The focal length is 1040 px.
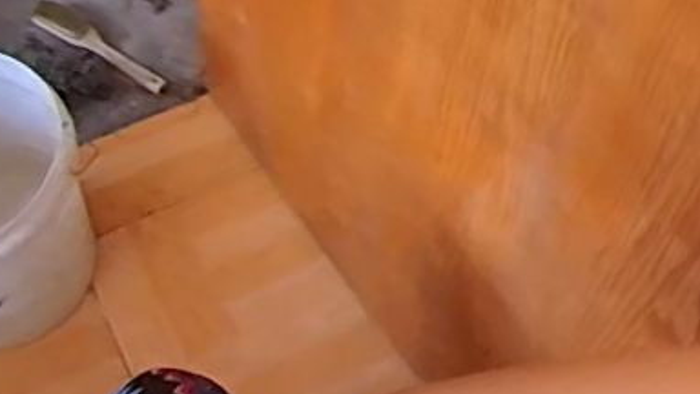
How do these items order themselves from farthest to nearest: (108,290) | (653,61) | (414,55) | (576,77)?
(108,290)
(414,55)
(576,77)
(653,61)

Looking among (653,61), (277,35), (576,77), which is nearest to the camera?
(653,61)

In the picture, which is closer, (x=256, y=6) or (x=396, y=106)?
(x=396, y=106)

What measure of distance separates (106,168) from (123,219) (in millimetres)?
69

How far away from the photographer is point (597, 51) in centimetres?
58.7

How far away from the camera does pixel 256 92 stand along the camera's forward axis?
1.10m

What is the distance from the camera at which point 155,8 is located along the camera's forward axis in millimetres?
1406

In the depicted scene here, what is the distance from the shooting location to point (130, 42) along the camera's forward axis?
4.558 ft

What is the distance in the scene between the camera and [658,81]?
0.55 meters

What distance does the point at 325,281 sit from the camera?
121.3cm

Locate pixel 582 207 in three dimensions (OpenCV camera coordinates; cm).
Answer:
(14.7, 0.6, 67.5)

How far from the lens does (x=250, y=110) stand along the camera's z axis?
113.4 centimetres

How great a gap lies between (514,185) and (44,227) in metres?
0.49

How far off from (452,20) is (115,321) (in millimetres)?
660

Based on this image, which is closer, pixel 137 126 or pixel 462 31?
pixel 462 31

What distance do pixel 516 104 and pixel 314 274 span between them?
0.57 m

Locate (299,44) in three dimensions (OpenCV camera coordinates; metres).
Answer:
(-0.046, -0.139, 0.949)

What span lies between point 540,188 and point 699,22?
0.22 m

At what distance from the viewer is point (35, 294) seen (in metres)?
1.07

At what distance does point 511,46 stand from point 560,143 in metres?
0.07

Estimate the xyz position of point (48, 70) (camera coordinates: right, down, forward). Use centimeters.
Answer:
(-38.7, -16.3, 131.5)

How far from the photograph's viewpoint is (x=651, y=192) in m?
0.60

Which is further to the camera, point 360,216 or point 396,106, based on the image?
point 360,216
